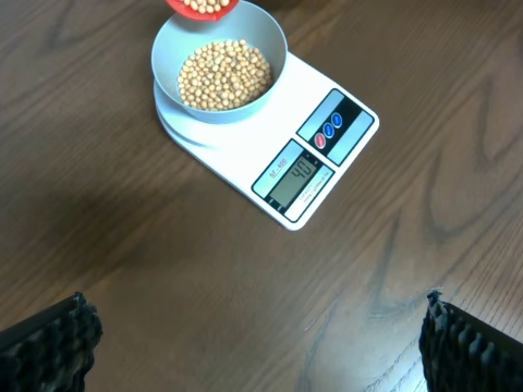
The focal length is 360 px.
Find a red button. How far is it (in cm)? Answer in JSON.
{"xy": [320, 142], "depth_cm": 35.3}
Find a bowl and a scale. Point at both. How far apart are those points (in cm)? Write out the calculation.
Bowl: pixel (248, 25), depth ≈ 33.9 cm
Scale: pixel (282, 154), depth ≈ 34.7 cm
Gap across the image ≈ 12.7 cm
Depth gap = 34.7 - 33.9 = 0.8 cm
Distance = √(gap across the image² + depth gap²) = √(12.7² + 0.8²) = 12.7 cm
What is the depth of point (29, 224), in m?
0.353
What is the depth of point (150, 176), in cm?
36.5
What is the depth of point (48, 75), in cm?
40.1
